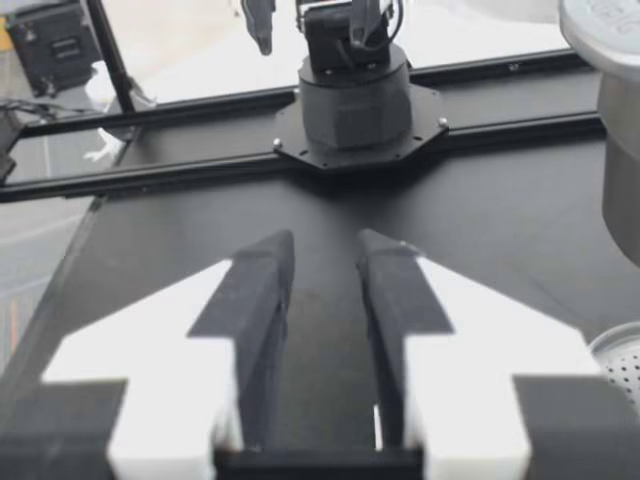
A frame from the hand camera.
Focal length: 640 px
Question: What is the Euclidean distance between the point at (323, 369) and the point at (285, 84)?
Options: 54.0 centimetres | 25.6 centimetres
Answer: 54.0 centimetres

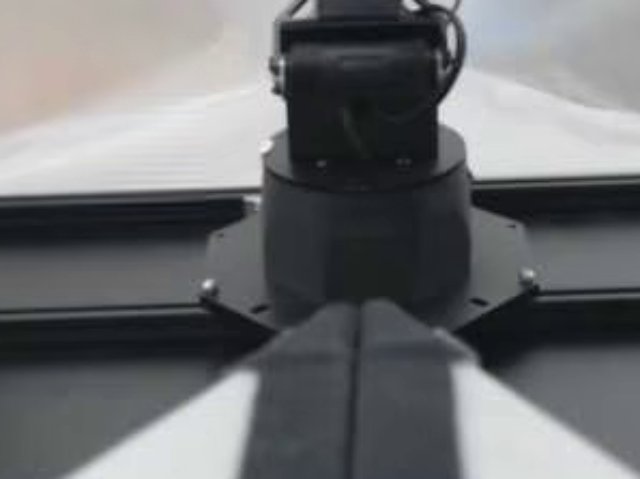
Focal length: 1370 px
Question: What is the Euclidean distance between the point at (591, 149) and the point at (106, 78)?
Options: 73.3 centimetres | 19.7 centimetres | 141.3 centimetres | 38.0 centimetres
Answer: 38.0 centimetres

